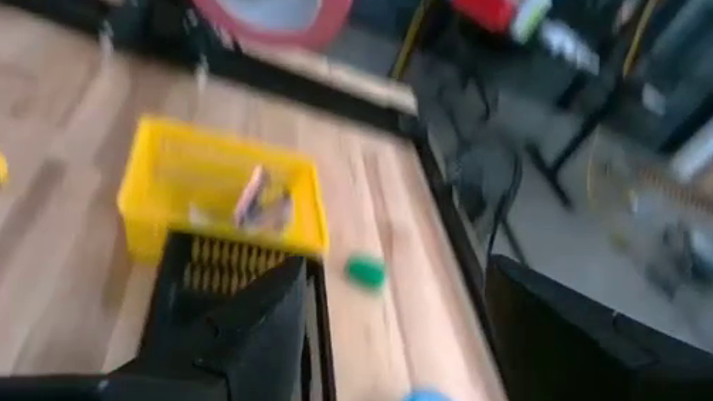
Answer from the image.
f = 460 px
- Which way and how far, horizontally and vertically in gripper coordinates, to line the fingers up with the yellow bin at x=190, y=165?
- Left 159 mm, then down 61 mm.
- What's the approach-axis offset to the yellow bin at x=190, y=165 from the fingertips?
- About 293 mm.
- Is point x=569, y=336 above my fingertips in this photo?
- No.
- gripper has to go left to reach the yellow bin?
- Yes.
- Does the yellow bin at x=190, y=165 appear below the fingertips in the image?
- No.
